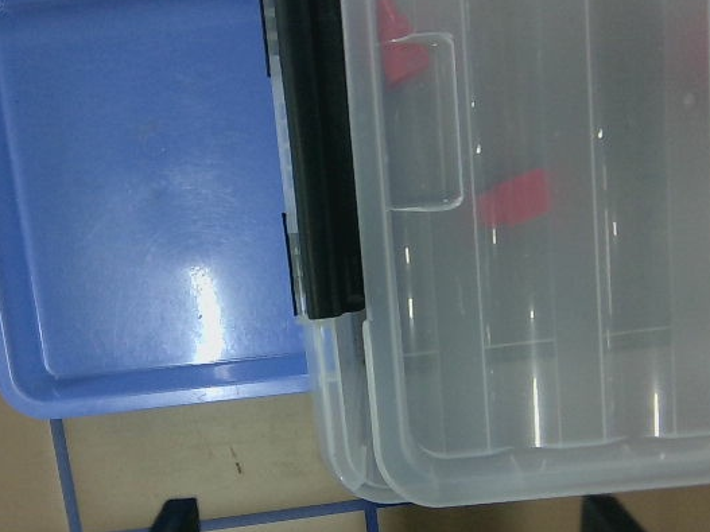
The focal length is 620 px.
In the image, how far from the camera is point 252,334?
19.02 inches

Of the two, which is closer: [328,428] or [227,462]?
[328,428]

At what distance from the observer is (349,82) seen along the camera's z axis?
0.307 m

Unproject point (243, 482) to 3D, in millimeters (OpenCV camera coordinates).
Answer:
(-90, 174, 497)

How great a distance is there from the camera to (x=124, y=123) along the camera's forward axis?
0.461m

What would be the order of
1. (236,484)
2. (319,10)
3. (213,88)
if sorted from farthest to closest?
(236,484)
(213,88)
(319,10)

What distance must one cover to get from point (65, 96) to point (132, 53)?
59mm

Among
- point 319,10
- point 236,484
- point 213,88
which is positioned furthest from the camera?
point 236,484

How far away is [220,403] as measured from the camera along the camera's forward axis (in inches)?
19.22

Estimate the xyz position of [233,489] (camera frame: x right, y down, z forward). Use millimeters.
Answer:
(-98, 180, 498)

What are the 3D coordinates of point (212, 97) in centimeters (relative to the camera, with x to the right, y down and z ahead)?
(-10.6, -12.5, 46.2)

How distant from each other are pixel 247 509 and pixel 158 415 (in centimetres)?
10.5

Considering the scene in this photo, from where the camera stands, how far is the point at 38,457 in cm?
48.8

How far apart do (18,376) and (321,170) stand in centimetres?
30.4

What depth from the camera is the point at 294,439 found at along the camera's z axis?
49.5 cm

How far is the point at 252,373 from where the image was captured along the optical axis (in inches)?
18.57

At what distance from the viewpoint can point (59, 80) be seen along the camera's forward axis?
456 mm

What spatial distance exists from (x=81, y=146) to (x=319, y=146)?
246 millimetres

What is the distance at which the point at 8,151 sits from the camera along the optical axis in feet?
1.505

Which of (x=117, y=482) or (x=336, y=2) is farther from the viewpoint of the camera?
(x=117, y=482)

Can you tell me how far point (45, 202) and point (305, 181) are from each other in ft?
0.865

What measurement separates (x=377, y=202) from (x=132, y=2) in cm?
27.3

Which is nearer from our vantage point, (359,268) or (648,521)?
(359,268)
